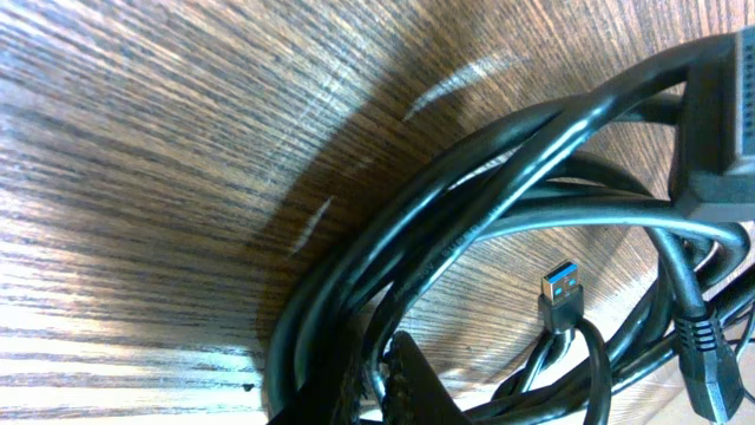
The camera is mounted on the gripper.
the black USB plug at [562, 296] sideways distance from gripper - right: 0.069 m
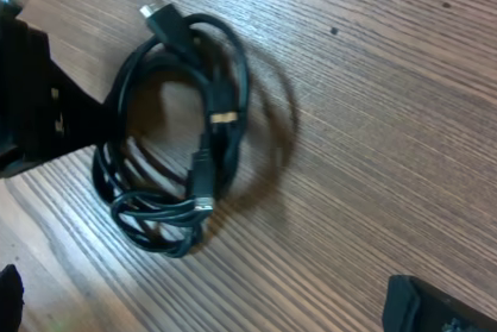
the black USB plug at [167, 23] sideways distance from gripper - left: 0.027 m
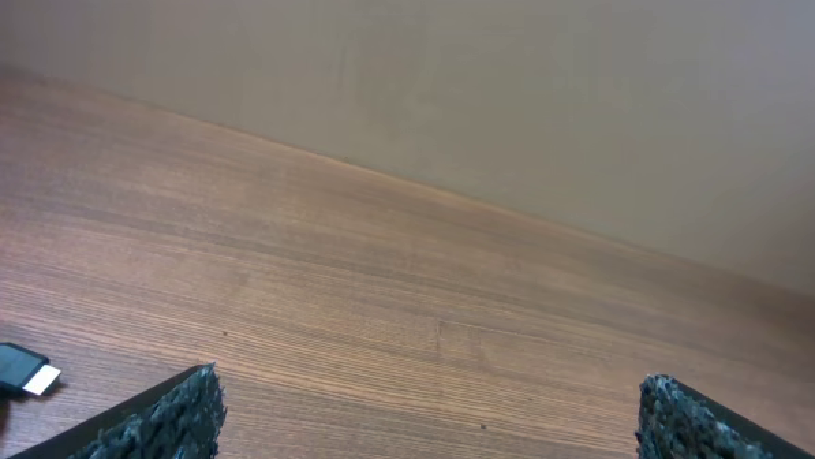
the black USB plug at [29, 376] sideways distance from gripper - left: 0.216 m
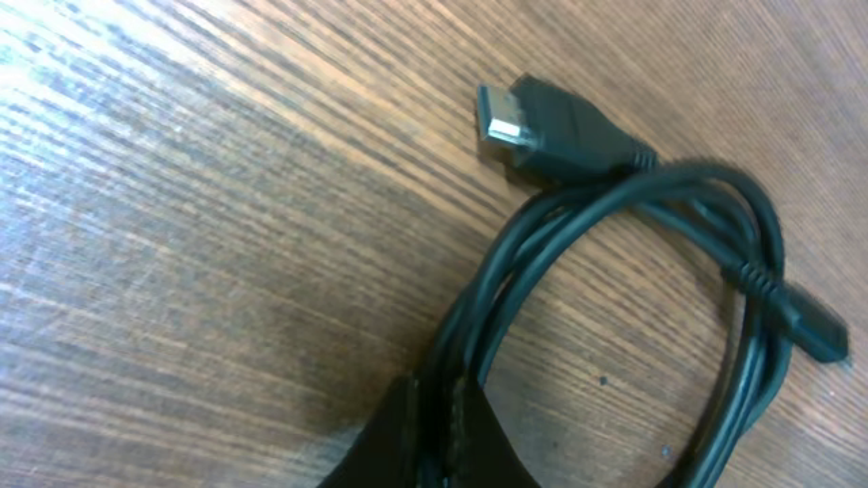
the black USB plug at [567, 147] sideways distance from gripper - right: 0.030 m
